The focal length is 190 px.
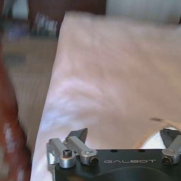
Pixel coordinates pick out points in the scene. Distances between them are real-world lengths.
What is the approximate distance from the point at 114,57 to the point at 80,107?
449 millimetres

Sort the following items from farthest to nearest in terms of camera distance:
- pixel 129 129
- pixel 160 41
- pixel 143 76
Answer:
pixel 160 41
pixel 143 76
pixel 129 129

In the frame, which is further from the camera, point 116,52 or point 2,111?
point 116,52

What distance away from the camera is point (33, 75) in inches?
78.17

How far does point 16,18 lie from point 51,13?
734mm

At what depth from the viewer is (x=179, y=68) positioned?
0.950 meters

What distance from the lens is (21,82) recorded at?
6.115 feet

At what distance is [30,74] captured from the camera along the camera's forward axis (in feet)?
6.602

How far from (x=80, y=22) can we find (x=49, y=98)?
93.6cm

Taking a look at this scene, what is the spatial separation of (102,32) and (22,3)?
7.357 ft

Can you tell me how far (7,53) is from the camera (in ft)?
7.818

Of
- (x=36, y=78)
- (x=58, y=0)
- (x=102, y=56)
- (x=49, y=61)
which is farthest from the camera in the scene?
(x=58, y=0)

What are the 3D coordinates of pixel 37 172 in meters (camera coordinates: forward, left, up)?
(0.459, 0.124, -0.193)

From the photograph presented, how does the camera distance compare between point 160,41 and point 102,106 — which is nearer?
point 102,106

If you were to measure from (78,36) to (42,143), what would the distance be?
86.1 centimetres

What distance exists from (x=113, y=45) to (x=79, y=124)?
0.713 m

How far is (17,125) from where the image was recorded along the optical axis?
2.293ft

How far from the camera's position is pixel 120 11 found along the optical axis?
3307 mm

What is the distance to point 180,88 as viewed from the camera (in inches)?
30.76

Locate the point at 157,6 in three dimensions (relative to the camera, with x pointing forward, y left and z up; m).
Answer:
(3.286, -1.223, 1.535)

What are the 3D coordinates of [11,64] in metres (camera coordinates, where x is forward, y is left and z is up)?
(2.165, 0.855, 0.282)

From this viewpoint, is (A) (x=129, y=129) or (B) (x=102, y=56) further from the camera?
(B) (x=102, y=56)

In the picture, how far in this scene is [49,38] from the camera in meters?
2.893
